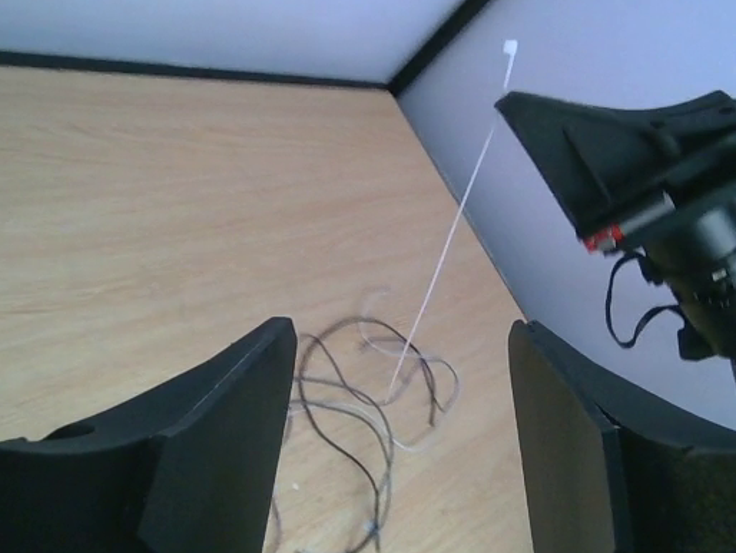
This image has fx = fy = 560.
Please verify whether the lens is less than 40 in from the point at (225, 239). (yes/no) Yes.
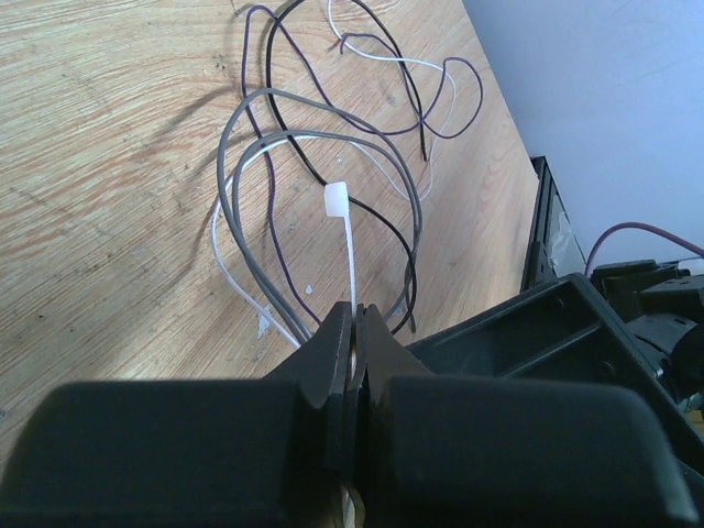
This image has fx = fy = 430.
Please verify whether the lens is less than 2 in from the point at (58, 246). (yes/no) No.
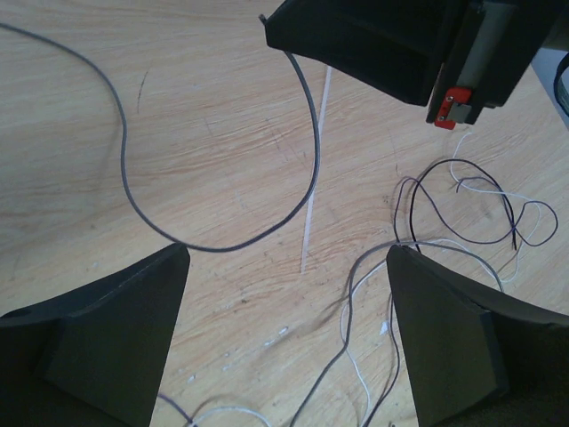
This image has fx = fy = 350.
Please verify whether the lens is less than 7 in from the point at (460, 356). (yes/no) Yes.
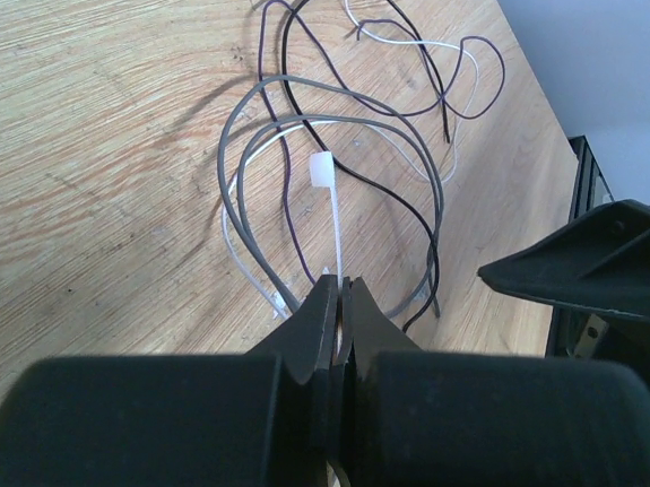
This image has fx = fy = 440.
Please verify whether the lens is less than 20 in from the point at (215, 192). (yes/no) Yes.
